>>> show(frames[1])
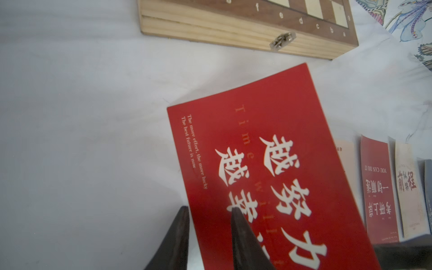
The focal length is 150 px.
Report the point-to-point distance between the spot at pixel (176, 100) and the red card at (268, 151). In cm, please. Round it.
7 cm
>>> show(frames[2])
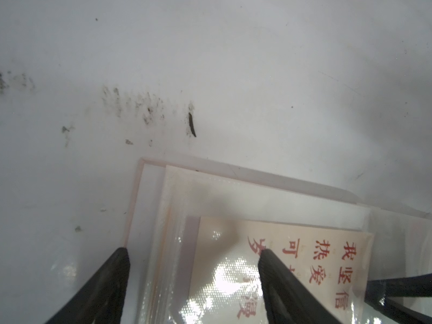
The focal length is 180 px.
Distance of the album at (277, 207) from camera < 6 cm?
no
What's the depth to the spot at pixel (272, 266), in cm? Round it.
9 cm
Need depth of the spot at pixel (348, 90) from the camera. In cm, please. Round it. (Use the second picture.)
17 cm
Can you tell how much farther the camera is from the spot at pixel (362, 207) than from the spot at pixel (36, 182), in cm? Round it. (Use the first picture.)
12 cm
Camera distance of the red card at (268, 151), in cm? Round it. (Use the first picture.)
9 cm
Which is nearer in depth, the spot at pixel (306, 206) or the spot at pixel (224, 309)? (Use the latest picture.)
the spot at pixel (224, 309)
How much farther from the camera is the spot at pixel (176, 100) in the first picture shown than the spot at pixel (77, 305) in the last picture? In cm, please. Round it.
5 cm
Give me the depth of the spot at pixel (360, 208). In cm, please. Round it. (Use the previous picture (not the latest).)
19 cm
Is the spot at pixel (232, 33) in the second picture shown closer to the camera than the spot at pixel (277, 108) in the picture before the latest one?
no
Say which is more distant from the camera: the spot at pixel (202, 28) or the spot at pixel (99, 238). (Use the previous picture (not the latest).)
the spot at pixel (202, 28)
